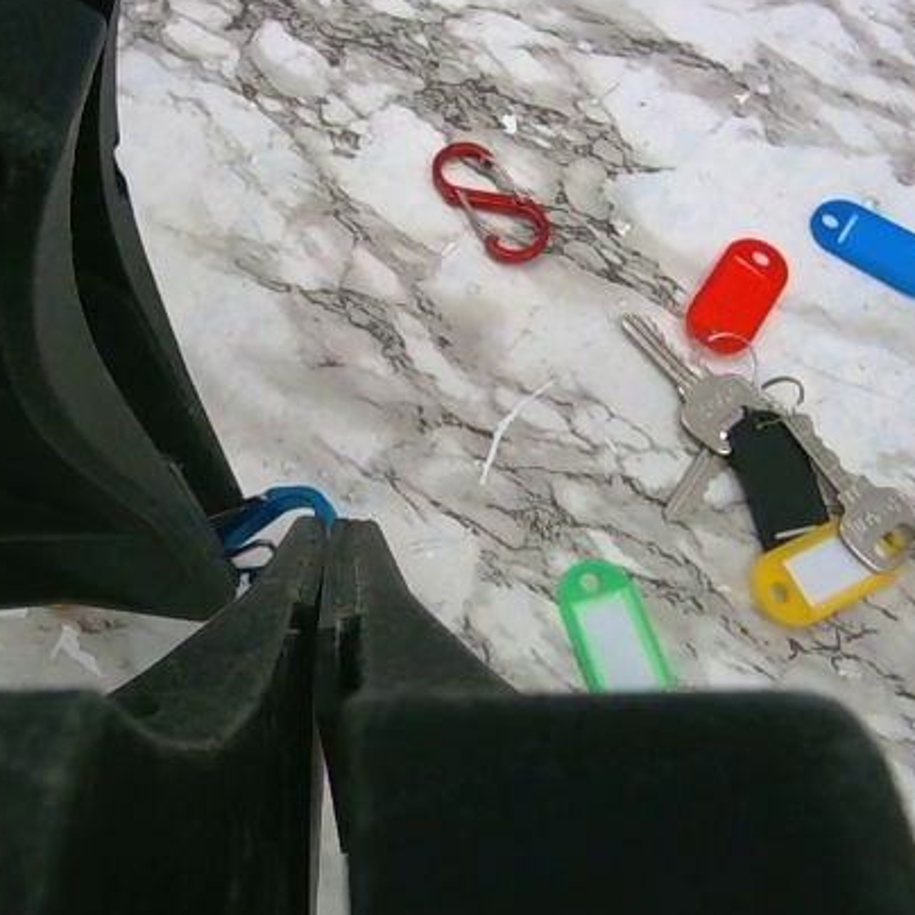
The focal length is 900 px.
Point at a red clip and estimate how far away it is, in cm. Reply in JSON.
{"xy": [472, 200], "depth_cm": 29.5}
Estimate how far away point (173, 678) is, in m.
0.081
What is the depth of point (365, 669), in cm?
8.4
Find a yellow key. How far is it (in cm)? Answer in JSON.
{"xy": [809, 578], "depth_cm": 24.9}
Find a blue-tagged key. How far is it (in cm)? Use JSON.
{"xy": [870, 241], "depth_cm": 29.5}
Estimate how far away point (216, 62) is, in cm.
32.3
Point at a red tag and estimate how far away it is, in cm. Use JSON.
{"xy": [728, 309], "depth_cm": 28.1}
